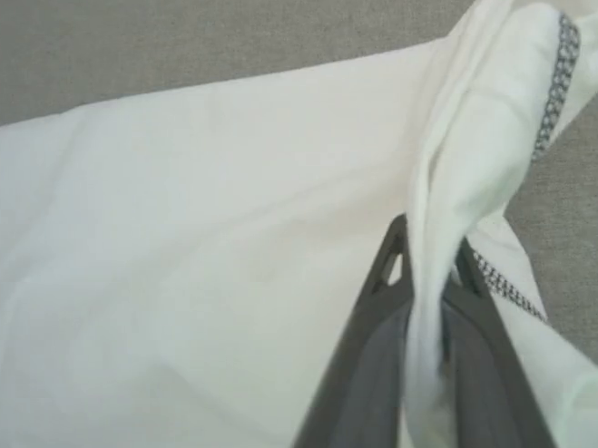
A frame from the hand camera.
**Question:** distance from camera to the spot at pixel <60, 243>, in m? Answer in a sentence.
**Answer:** The distance between the lens and the spot at pixel <60, 243> is 0.235 meters.

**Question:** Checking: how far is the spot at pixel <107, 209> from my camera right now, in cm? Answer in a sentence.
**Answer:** The camera sees the spot at pixel <107, 209> at a depth of 22.7 centimeters.

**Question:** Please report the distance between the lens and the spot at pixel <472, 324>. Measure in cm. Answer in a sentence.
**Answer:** In camera coordinates, the spot at pixel <472, 324> has a depth of 7.1 centimeters.

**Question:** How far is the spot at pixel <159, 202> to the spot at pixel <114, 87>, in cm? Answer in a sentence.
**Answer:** Going straight from the spot at pixel <159, 202> to the spot at pixel <114, 87> covers 8.7 centimeters.

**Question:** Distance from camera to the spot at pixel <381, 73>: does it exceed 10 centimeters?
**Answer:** yes

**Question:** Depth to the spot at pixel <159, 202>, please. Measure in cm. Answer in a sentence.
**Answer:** In camera coordinates, the spot at pixel <159, 202> has a depth of 21.5 centimeters.

